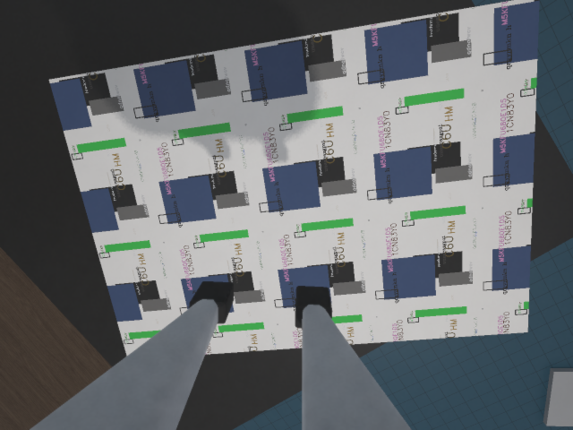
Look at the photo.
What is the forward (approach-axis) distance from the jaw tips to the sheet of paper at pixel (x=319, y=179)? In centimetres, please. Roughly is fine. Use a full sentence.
In the pointing direction, the distance still to close between the jaws and the sheet of paper at pixel (x=319, y=179) is 12 cm.
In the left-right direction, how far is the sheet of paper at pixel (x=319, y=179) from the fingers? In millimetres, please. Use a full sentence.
The off-center distance of the sheet of paper at pixel (x=319, y=179) from the gripper centerline is 24 mm right.
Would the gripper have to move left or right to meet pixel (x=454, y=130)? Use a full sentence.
Pixel (x=454, y=130) is positioned to the gripper's right.
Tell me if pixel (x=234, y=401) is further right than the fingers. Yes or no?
no
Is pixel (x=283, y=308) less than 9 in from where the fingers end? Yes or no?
yes
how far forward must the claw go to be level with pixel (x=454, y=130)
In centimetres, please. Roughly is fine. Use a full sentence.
Ignoring sideways offset, pixel (x=454, y=130) is ahead of the fingertips along the gripper's pointing direction by 11 cm.
